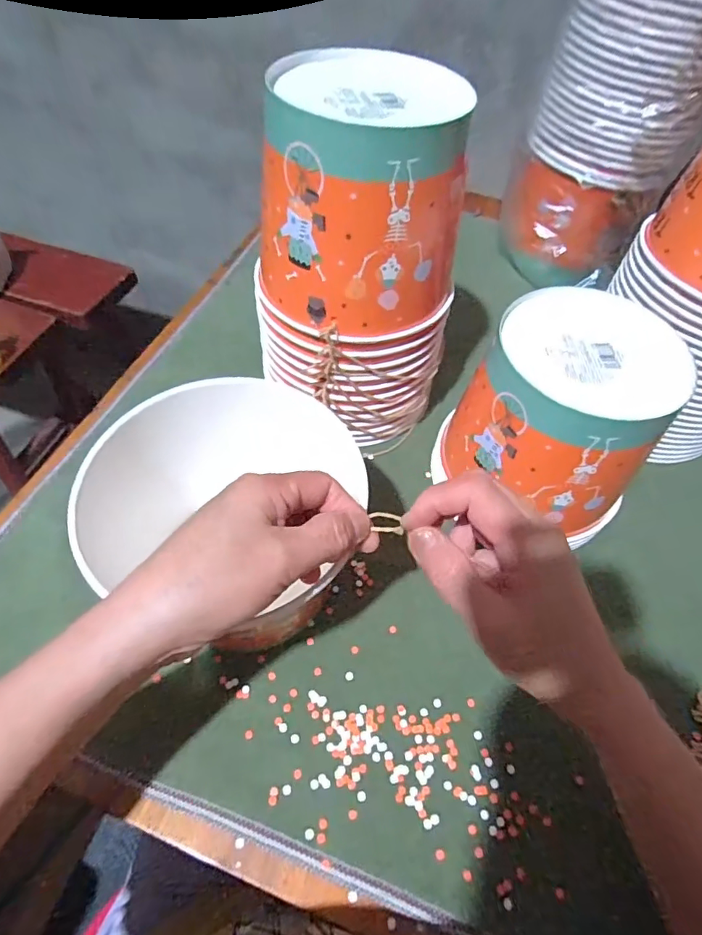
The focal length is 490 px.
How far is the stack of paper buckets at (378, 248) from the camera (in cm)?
39.6
